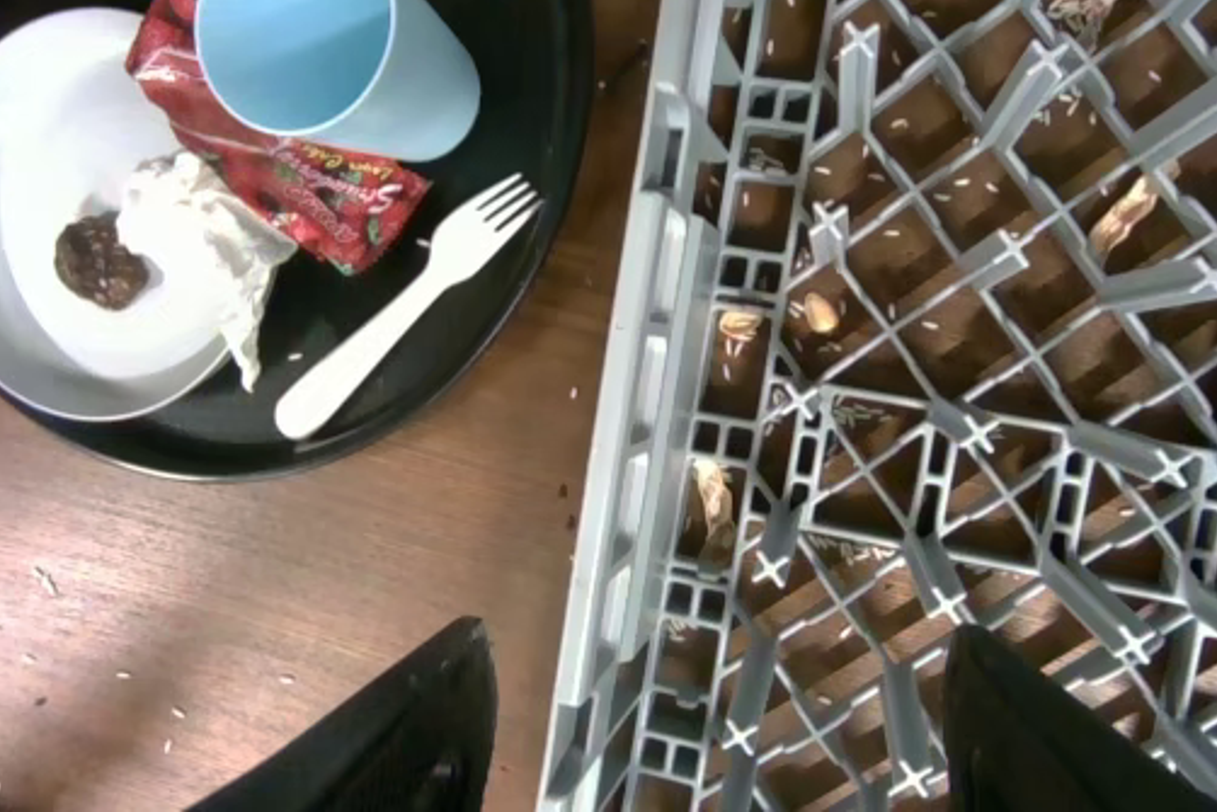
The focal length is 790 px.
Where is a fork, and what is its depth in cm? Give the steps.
Location: (473, 233)
Endpoints: (279, 426), (523, 183)
Span in the image = √((523 - 279)² + (426 - 183)²) = 344 px
Physical span ≈ 15.9 cm
Distance = focal length × physical span / span in the image = 790 × 15.9 / 344 = 36.5 cm
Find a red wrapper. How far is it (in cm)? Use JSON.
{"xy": [333, 195], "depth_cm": 34.2}
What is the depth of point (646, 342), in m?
0.245
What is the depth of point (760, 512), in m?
0.315
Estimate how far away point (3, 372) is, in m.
0.368
